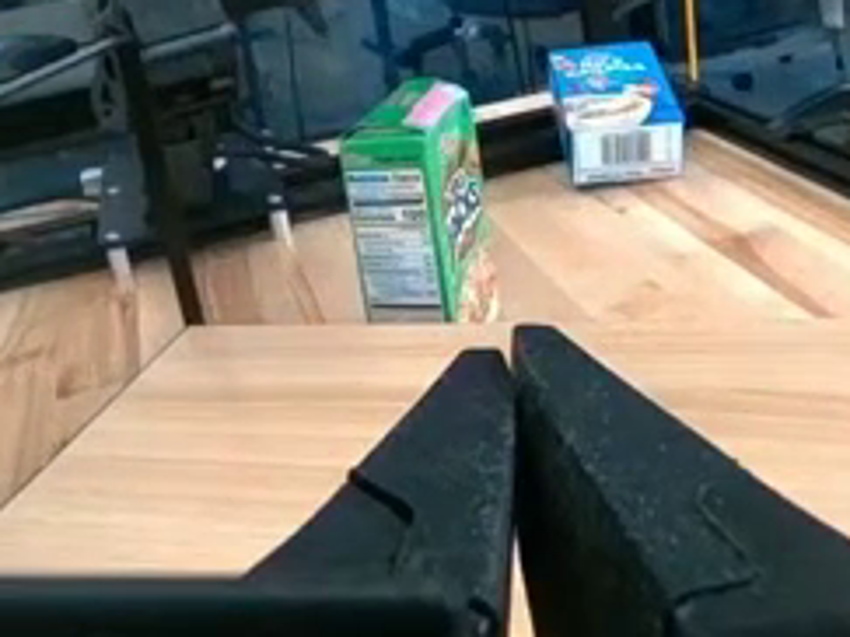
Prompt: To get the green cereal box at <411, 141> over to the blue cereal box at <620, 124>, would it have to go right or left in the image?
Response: right

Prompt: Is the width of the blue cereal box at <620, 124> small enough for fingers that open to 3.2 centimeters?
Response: no

